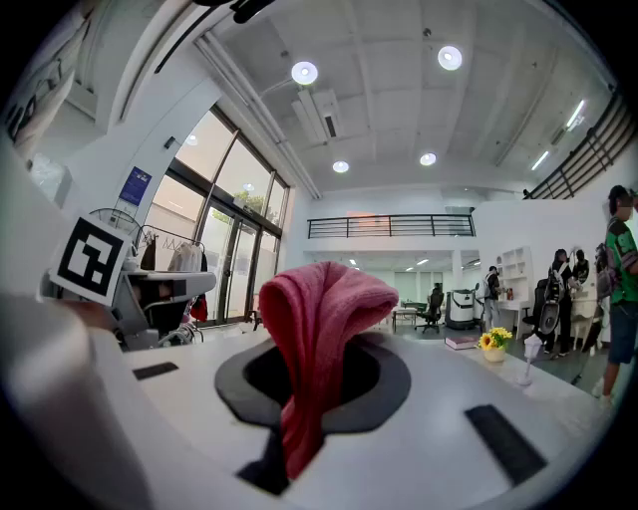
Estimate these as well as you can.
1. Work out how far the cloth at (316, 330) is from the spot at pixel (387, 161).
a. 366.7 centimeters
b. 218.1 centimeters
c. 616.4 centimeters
c. 616.4 centimeters
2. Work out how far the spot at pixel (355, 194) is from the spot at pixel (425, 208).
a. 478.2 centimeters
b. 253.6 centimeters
b. 253.6 centimeters
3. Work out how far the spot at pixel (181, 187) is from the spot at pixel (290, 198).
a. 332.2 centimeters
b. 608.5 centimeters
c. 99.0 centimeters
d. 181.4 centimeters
a. 332.2 centimeters
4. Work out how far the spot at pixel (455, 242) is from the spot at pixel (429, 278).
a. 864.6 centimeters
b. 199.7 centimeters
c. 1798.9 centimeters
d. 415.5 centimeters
b. 199.7 centimeters
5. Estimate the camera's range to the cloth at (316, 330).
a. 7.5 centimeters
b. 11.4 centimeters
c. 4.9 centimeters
a. 7.5 centimeters
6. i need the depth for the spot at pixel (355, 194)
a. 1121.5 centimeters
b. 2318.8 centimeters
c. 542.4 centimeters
c. 542.4 centimeters
